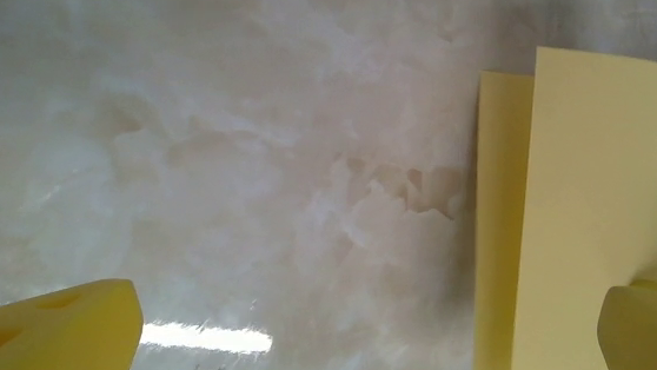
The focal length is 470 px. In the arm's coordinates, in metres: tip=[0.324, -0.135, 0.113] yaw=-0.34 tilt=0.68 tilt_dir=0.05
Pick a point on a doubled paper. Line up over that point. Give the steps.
Doubled paper: at (586, 228)
Where the gripper would land: (210, 184)
Gap right in the picture ≈ 0.139 m
Gap up in the picture ≈ -0.028 m
Picture right, in the arm's axes = (cos(yaw), sin(yaw)) = (cos(-0.34), sin(-0.34)) = (0.943, -0.333)
Picture up, in the arm's axes = (-sin(yaw), cos(yaw)) = (0.333, 0.943)
Move = gap right · picture right + gap up · picture up = 0.139 · (0.943, -0.333) + (-0.028) · (0.333, 0.943) = (0.122, -0.073) m
New position = tip + move = (0.324, -0.135) + (0.122, -0.073) = (0.446, -0.208) m
Distance to move = √(0.122² + (-0.073)²) = 0.142 m
Lined up to begin with (within 0.02 m)? 0.142 ≥ 0.02, so no
